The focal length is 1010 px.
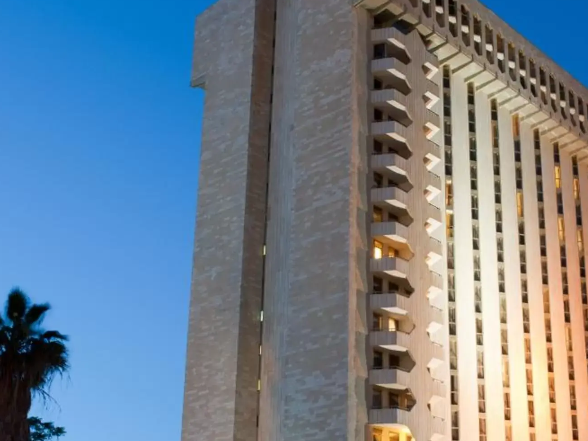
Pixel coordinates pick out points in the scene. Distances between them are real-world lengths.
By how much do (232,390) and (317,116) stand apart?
20755 mm

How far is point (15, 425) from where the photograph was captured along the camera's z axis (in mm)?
45167

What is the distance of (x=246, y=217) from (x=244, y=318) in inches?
318

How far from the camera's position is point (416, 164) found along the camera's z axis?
74.9 m

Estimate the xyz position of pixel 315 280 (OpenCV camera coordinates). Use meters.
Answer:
(1.49, 4.14, 70.15)

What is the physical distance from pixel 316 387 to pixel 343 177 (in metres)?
14.9

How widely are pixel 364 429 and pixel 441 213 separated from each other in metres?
18.9

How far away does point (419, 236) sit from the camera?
237 feet

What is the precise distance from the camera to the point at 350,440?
2509 inches

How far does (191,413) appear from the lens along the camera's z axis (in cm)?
7452

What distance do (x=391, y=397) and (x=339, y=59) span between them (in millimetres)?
25163

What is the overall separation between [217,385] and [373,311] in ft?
42.8

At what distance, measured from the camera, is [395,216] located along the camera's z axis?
73.3m

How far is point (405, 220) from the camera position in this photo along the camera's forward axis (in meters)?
73.3

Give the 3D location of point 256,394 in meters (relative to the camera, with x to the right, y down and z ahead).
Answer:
(-2.64, 12.50, 72.93)

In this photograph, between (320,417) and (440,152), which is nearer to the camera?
(320,417)

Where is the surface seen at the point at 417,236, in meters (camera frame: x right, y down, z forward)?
(8.83, 1.13, 72.22)

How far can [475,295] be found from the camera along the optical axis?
7741cm

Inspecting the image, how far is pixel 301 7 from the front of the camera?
8064 centimetres

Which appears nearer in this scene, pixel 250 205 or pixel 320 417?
pixel 320 417
